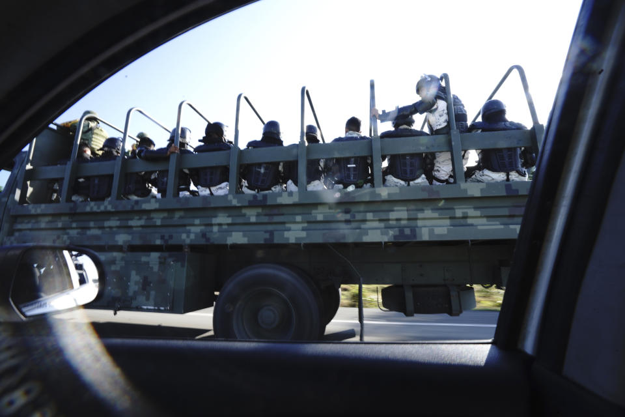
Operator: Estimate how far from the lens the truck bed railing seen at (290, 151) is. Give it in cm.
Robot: Its depth is about 350.7 centimeters.
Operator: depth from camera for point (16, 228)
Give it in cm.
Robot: I'd say 393.3 centimeters.
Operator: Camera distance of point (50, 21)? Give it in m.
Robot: I'd say 1.476 meters.
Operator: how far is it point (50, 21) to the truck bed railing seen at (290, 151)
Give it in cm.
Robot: Looks like 221.3 centimeters.
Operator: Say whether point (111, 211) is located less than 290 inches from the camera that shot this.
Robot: yes
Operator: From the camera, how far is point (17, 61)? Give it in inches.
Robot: Its depth is about 58.9 inches.
